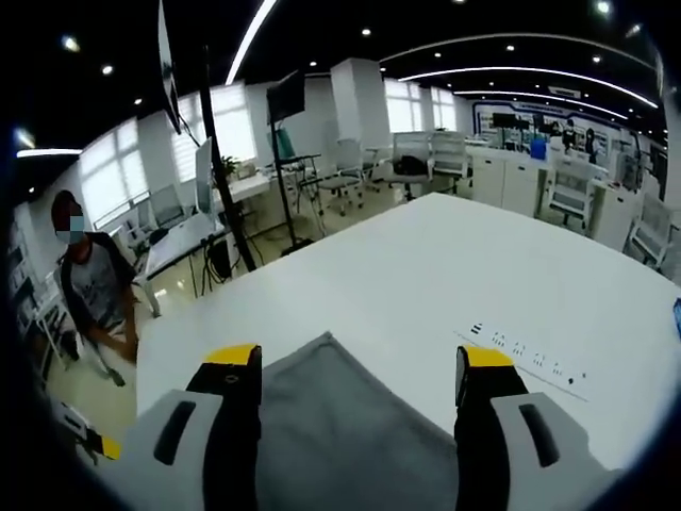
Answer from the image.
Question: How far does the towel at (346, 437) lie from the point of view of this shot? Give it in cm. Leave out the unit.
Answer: 20.4

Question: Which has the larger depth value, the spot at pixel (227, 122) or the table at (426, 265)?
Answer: spot at pixel (227, 122)

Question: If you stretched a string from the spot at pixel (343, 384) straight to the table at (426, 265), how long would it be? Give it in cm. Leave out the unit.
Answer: 32.3

